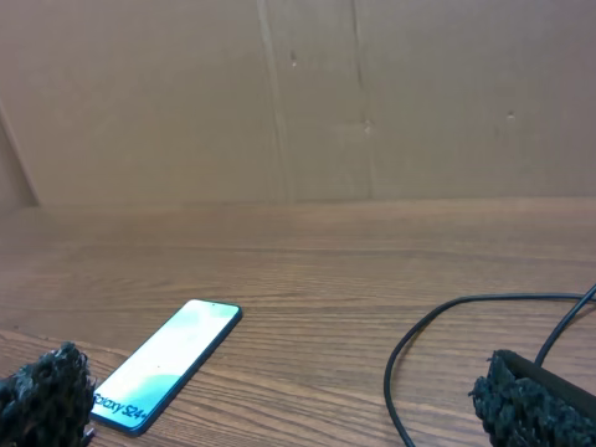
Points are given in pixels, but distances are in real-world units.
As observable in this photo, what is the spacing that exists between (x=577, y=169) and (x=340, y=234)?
1.042 feet

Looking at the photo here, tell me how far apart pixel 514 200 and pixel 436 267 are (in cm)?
19.6

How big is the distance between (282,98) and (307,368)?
429mm

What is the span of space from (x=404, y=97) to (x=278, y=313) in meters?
0.35

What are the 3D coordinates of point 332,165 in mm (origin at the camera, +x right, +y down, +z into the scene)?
(55, -93, 648)

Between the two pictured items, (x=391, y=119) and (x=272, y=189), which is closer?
(x=391, y=119)

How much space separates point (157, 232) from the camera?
686 mm

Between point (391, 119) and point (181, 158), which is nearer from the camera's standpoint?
point (391, 119)

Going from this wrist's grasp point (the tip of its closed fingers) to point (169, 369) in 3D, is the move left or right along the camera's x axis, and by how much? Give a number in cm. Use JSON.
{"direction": "left", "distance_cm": 11.5}

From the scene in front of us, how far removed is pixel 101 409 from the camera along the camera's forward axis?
1.098 ft

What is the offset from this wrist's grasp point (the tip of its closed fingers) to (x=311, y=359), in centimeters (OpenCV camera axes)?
(1.3, 8.5, 26.0)

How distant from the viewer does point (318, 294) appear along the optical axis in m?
0.44

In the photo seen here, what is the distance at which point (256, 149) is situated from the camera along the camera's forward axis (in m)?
0.69

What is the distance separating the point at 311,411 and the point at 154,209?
599mm

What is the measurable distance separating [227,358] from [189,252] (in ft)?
0.82

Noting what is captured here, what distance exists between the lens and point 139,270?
57.1cm

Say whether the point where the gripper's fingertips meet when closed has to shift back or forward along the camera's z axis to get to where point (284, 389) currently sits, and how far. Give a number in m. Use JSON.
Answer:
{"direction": "forward", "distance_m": 0.235}

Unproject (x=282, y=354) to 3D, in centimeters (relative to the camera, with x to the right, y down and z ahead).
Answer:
(-1.4, 11.9, 36.6)

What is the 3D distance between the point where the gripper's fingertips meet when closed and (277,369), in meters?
0.27

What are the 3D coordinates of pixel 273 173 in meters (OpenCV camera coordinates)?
(-0.042, -0.086, 0.693)

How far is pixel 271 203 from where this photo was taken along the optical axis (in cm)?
71.1

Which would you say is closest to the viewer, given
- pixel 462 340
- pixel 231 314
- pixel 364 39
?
pixel 462 340

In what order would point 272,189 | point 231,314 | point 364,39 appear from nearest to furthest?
1. point 231,314
2. point 364,39
3. point 272,189

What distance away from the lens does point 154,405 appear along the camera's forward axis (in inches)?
12.90

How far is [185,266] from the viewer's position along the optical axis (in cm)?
55.4

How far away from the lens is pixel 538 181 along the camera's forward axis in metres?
0.55

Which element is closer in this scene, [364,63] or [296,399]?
[296,399]
